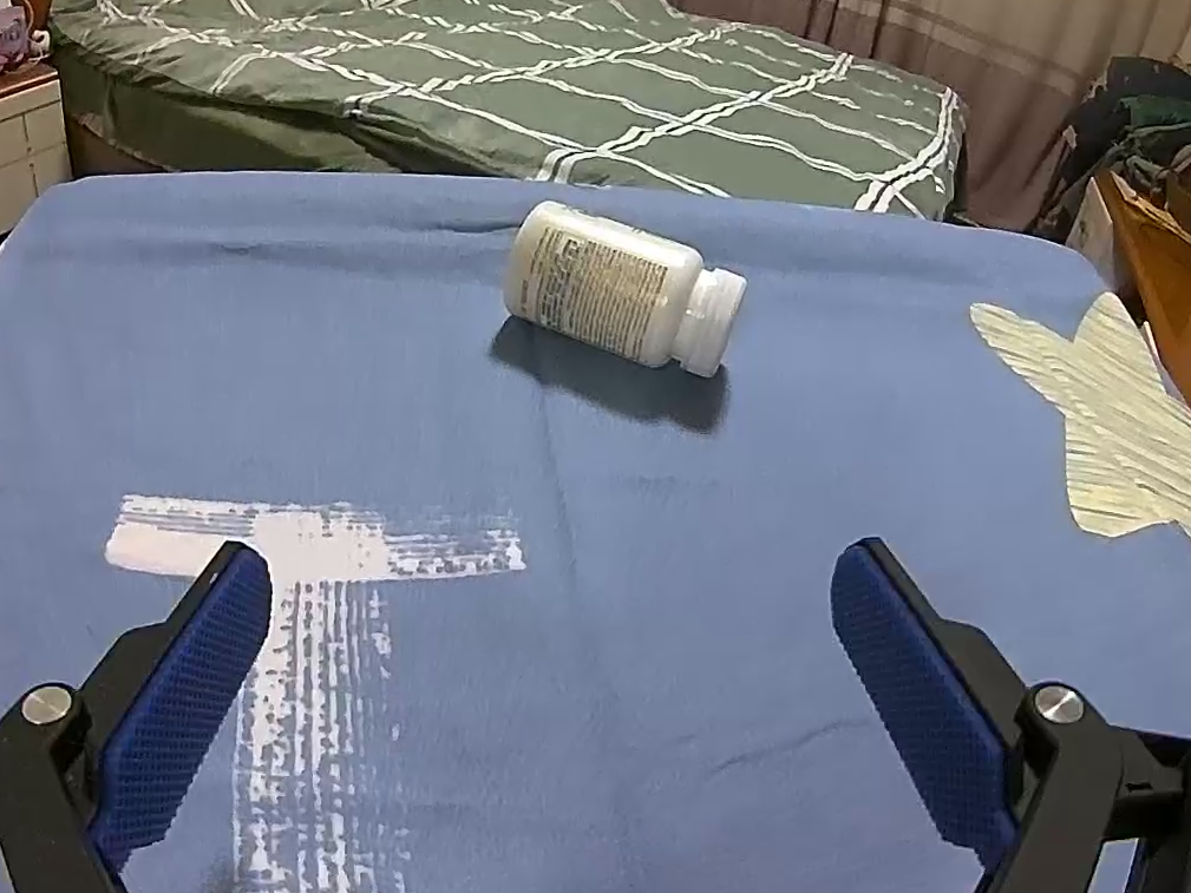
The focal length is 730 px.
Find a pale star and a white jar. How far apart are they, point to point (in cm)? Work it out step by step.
Pale star: at (1142, 466), depth ≈ 24.3 cm
White jar: at (610, 286), depth ≈ 24.3 cm
Offset across the image ≈ 25.8 cm
Depth offset = 24.3 − 24.3 = 0.0 cm
Total distance = √(offset across the image² + depth offset²) = √(25.8² + 0.0²) = 25.8 cm
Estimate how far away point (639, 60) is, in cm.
142.9
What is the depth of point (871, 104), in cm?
147.6
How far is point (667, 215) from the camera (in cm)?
32.2
